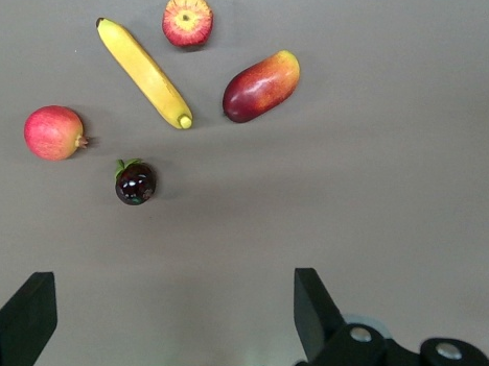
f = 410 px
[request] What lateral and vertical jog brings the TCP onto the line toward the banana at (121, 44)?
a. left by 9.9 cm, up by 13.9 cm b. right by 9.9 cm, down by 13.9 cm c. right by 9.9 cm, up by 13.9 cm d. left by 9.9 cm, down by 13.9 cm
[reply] a
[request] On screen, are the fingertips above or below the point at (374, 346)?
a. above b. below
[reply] a
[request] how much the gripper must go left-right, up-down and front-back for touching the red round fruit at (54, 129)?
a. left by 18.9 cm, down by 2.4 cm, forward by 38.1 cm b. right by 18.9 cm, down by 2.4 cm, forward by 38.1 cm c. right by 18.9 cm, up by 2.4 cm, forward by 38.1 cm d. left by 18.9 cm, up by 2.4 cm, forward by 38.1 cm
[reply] d
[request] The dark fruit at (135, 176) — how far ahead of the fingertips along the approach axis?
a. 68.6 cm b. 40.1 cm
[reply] b
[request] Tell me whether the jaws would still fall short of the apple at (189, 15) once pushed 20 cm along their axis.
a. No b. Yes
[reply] b
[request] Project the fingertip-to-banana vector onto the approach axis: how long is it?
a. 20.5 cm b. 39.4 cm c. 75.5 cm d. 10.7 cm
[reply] b
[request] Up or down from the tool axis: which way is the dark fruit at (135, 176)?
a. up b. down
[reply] b
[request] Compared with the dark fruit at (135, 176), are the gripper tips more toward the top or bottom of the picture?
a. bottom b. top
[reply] a
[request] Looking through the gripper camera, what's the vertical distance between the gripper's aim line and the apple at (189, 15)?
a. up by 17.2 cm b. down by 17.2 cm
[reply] a
